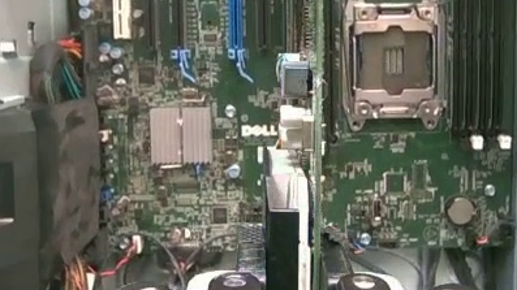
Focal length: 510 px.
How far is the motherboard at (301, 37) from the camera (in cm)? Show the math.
Real size ≈ 31.1 cm
Edge pixels: (85, 45), (512, 31)
Apparent size = √((512 - 85)² + (45 - 31)²) = 427 px
Depth = focal length · real size / apparent size = 510 · 31.1 / 427 = 37.1 cm
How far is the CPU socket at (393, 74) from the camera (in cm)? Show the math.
Real size ≈ 8.4 cm
Edge pixels: (393, 3), (393, 117)
Apparent size = 117 - 3 = 114 px
Depth = focal length · real size / apparent size = 510 · 8.4 / 114 = 37.6 cm
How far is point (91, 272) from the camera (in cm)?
34.8
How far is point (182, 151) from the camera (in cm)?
37.6
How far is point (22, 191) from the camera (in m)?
0.26
